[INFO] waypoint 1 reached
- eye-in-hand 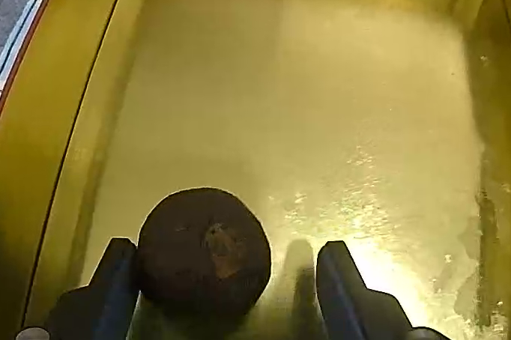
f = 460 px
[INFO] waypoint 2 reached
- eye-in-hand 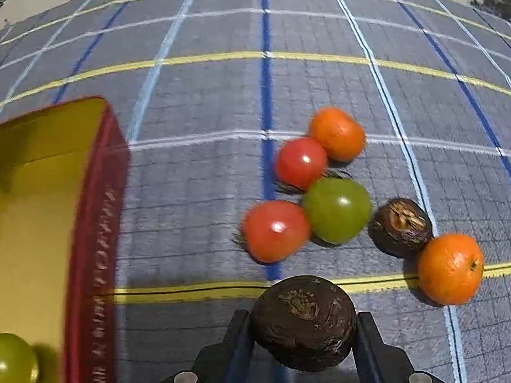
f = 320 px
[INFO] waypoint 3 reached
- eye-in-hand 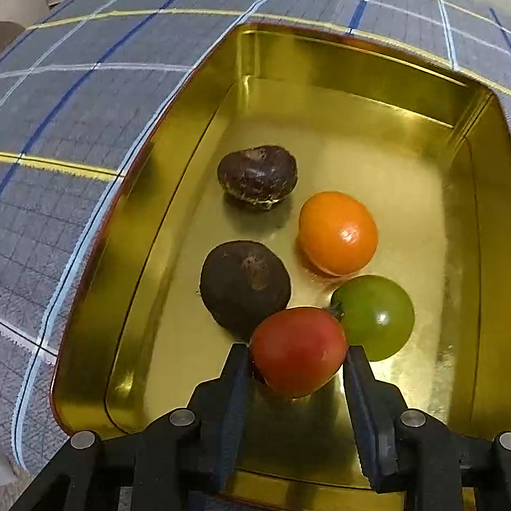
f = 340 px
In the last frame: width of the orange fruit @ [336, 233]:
36 millimetres.
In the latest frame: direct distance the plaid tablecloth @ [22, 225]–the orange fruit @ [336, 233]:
192 millimetres.
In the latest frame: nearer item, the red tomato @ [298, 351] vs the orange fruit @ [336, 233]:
The red tomato.
